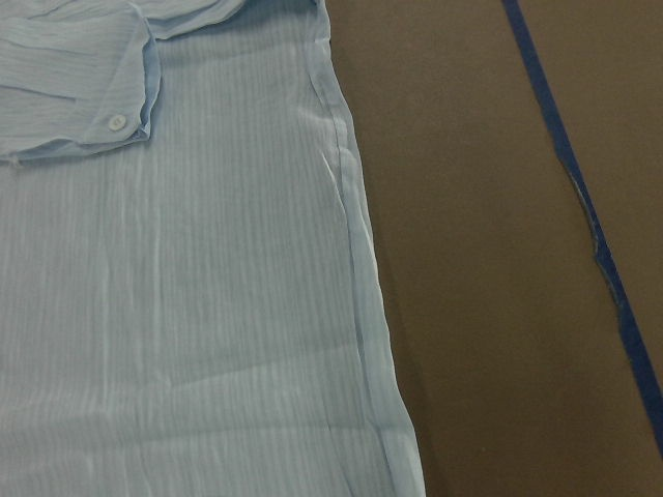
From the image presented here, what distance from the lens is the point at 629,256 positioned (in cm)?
26.0

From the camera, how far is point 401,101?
0.31 metres

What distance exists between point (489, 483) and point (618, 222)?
0.515ft

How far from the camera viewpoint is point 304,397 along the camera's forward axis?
260 millimetres

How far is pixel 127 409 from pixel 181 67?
232 millimetres

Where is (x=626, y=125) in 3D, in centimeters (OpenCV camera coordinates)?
(17.4, -7.2, 28.3)

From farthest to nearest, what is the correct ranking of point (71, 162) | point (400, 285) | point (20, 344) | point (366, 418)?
1. point (71, 162)
2. point (20, 344)
3. point (400, 285)
4. point (366, 418)

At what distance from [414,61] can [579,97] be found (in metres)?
0.10

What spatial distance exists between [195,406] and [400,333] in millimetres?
121

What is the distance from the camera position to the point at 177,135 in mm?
326

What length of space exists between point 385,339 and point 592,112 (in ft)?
0.61

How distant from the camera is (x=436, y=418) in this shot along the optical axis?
0.817 ft

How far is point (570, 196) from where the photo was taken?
10.81 inches

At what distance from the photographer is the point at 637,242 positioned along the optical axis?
0.858 feet

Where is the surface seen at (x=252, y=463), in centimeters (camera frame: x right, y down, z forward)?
(-4.3, 11.5, 25.4)

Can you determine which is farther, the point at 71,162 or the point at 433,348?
the point at 71,162

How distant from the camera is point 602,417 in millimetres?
238

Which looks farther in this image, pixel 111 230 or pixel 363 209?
pixel 111 230

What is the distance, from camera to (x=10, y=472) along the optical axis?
0.27m

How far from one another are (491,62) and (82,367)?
31.6 cm

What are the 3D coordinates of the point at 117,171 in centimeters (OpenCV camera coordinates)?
(-14.5, -5.1, 32.3)

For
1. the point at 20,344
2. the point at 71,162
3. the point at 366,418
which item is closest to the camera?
the point at 366,418

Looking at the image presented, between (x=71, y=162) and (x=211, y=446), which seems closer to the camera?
(x=211, y=446)
